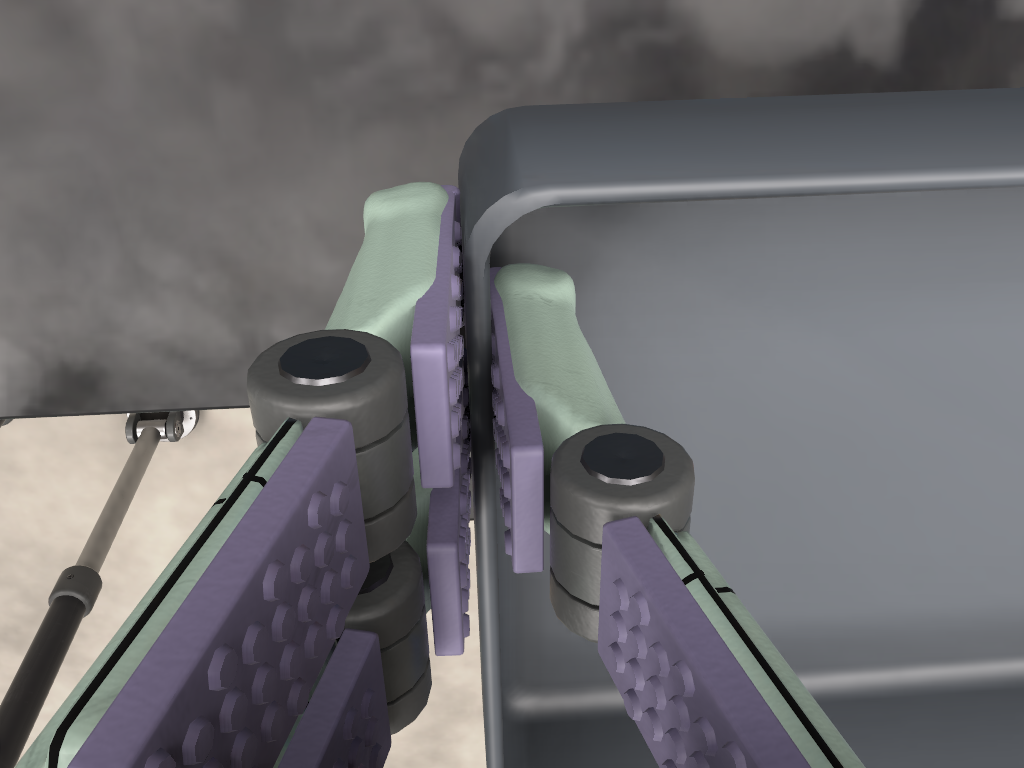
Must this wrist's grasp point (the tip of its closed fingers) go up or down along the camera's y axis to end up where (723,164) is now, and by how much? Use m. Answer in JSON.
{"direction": "up", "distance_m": 0.025}

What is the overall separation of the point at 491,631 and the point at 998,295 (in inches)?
4.05

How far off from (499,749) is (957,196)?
4.80 inches

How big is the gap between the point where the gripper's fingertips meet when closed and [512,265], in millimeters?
18

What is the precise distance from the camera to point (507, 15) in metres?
0.222

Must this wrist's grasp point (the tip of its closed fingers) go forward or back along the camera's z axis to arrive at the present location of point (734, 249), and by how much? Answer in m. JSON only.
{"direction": "forward", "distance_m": 0.021}

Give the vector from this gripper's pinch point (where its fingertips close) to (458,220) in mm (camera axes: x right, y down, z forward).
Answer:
(-3, -22, 2)

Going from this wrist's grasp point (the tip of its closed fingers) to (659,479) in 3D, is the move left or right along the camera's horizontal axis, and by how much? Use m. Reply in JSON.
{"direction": "right", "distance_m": 0.020}

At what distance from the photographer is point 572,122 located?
12.9 cm

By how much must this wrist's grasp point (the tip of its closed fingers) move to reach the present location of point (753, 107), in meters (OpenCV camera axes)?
(0.039, -0.038, 0.001)

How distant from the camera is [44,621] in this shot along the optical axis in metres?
0.954

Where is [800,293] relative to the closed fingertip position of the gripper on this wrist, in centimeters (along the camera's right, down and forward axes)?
(5.3, -1.4, 2.6)

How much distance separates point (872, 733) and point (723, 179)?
148mm

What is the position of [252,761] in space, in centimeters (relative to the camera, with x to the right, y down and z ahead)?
(-1.9, 2.7, 6.8)

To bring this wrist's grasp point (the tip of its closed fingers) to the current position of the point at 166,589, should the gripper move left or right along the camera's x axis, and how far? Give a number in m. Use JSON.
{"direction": "left", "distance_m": 0.019}

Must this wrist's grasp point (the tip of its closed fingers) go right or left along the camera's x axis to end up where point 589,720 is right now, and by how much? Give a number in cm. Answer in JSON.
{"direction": "right", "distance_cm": 2.2}

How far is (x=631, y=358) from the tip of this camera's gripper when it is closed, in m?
0.040

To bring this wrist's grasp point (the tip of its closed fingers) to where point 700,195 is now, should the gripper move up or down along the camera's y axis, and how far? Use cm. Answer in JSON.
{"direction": "up", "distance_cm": 2.1}

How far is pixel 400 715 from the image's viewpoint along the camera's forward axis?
10.7 centimetres

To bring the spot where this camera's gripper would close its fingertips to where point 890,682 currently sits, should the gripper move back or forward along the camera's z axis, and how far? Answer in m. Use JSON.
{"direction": "forward", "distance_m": 0.084}
